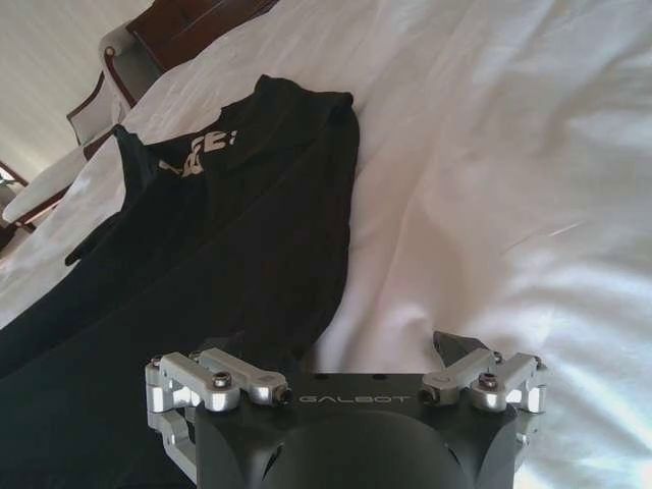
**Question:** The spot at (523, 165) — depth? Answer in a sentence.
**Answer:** The estimated depth of the spot at (523, 165) from the camera is 24.8 cm.

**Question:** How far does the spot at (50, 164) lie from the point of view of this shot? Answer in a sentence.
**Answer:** Along the camera's viewing axis, the spot at (50, 164) is 392.1 cm out.

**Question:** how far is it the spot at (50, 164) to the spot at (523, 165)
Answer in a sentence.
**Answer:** The spot at (50, 164) and the spot at (523, 165) sit about 468.8 cm from each other.

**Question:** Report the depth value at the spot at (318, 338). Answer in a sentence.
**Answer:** The distance from the camera to the spot at (318, 338) is 26.3 cm.

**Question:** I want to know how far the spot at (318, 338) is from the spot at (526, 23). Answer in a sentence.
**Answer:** The straight-line distance between the spot at (318, 338) and the spot at (526, 23) is 33.7 cm.

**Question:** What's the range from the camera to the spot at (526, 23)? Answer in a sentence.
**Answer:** The camera's distance to the spot at (526, 23) comes out to 35.8 cm.

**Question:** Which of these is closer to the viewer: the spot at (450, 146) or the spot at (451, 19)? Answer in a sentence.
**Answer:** Between the spot at (450, 146) and the spot at (451, 19), the one more in the foreground is the spot at (450, 146).

